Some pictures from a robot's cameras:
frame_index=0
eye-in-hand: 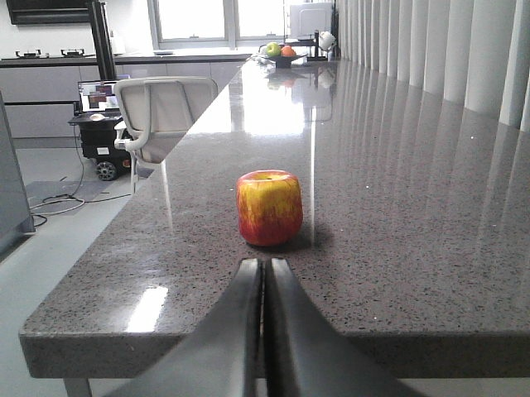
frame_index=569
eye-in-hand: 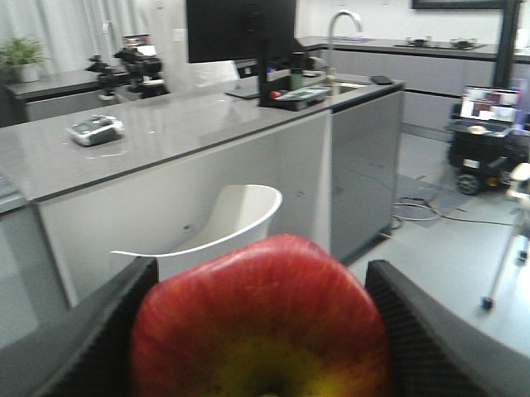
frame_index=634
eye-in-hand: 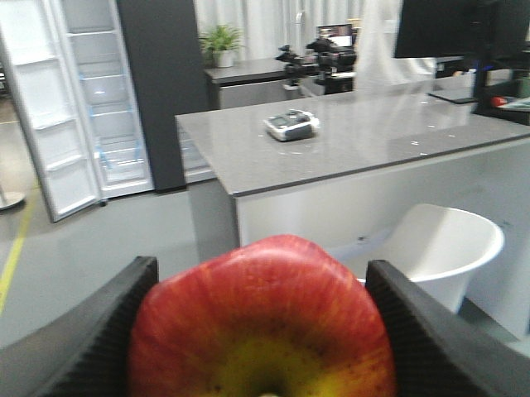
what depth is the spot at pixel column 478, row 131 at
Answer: The depth is 1.285 metres.
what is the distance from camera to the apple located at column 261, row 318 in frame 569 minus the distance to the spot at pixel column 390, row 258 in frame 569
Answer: About -2.201 metres.
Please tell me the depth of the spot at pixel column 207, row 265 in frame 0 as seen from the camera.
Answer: The spot at pixel column 207, row 265 in frame 0 sits about 0.365 metres away.
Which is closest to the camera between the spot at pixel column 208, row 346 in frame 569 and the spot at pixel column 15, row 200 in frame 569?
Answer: The spot at pixel column 208, row 346 in frame 569 is the nearer one.
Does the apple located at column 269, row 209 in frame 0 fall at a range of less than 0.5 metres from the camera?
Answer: Yep.
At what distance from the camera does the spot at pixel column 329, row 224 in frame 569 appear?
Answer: Around 1.982 metres.
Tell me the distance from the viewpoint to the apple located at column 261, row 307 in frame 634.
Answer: 0.094 metres from the camera.
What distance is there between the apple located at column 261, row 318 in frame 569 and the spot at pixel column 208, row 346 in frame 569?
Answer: Just about 0.013 metres.
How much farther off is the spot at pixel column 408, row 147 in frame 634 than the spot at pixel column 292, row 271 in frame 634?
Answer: 1.097 metres.
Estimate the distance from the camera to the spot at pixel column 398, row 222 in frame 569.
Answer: The depth is 2.665 metres.
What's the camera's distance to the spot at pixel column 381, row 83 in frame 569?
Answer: Close to 2.069 metres.
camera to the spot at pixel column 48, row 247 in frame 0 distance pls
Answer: Around 2.200 metres.
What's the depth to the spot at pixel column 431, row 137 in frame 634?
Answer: Depth: 1.255 metres.
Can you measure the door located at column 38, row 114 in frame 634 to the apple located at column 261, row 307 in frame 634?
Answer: About 2.792 metres apart.
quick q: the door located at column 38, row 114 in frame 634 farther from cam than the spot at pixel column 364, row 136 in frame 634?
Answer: Yep.
